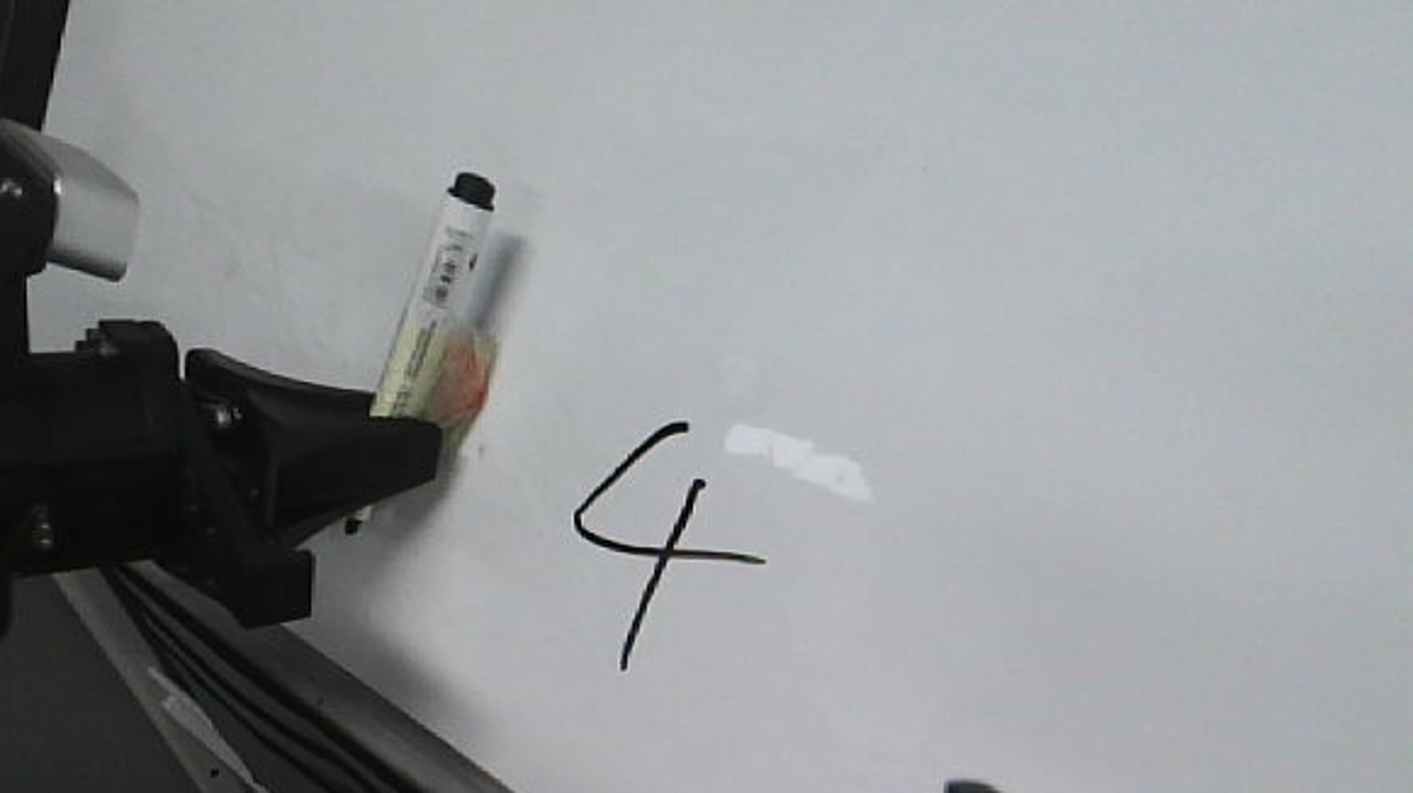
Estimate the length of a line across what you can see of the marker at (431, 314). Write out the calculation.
Actual size: about 8.2 cm
Edge pixels: (394, 418), (481, 177)
Size in pixels = sqrt((481 - 394)^2 + (418 - 177)^2) = 256 px
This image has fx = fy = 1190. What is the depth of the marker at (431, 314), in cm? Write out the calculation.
Distance from the camera = focal length * actual size / size in pixels = 1190 * 8.2 / 256 = 38.1 cm
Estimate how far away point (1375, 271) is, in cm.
24.3
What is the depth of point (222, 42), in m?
0.528
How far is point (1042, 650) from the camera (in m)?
0.286
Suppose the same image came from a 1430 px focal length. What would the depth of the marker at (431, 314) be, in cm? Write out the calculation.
Distance from the camera = focal length * actual size / size in pixels = 1430 * 8.2 / 256 = 45.8 cm
